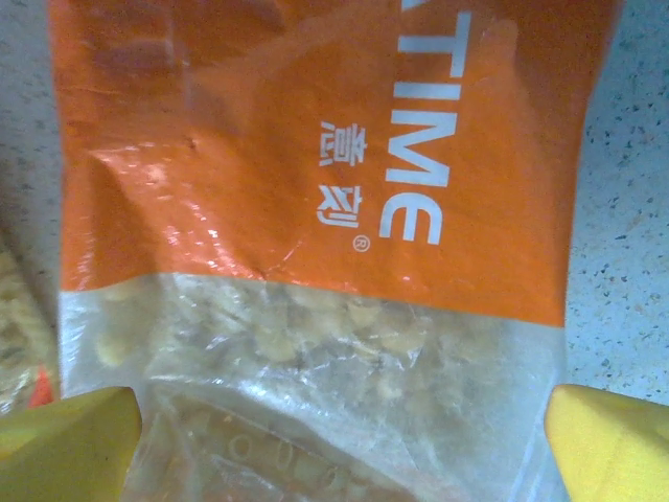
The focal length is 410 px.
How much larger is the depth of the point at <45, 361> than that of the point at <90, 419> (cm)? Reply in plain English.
6.8 cm farther.
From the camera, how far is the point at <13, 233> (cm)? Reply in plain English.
Roughly 15.6 cm from the viewpoint.
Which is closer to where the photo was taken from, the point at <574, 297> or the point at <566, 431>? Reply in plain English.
The point at <566, 431> is in front.
